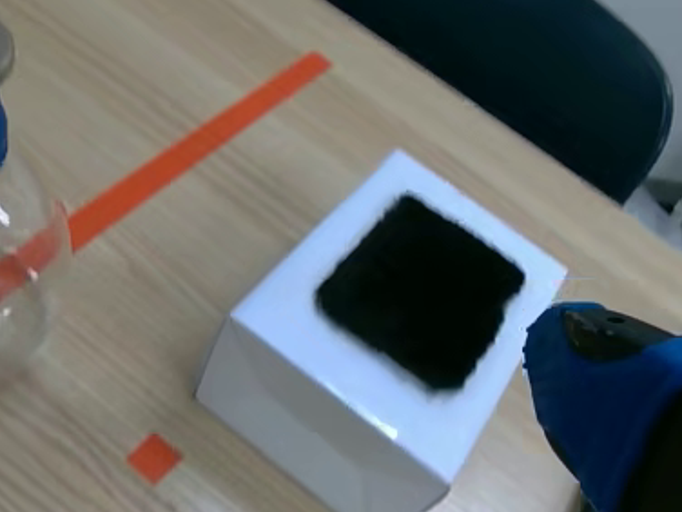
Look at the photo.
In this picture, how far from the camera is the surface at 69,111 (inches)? Roughly 16.7 inches.
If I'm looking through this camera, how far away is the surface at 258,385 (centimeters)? Roughly 30.5 centimeters.
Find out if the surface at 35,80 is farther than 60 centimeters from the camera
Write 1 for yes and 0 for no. 0
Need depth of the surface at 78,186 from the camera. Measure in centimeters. Roughly 39.4 centimeters.
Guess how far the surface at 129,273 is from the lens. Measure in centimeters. Roughly 37.1 centimeters.
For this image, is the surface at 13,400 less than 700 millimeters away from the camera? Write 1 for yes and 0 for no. 1
